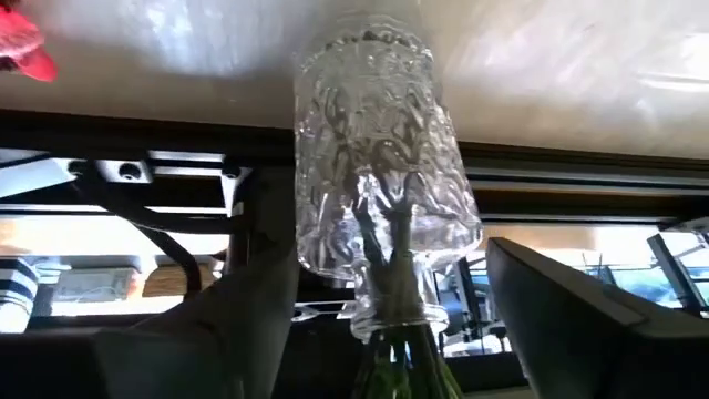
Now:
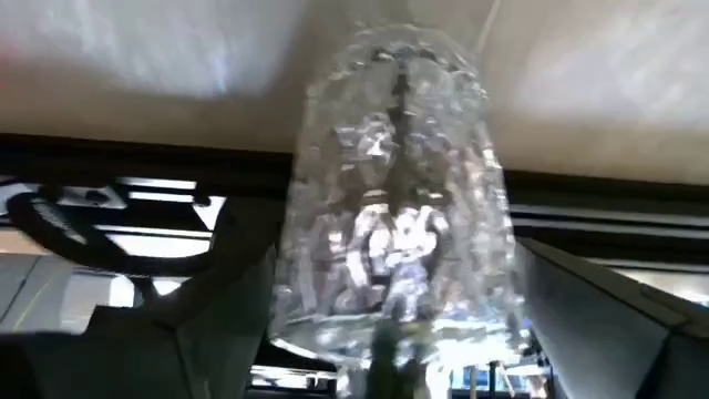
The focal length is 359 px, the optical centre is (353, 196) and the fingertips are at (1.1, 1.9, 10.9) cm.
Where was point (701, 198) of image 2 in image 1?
[601, 163]
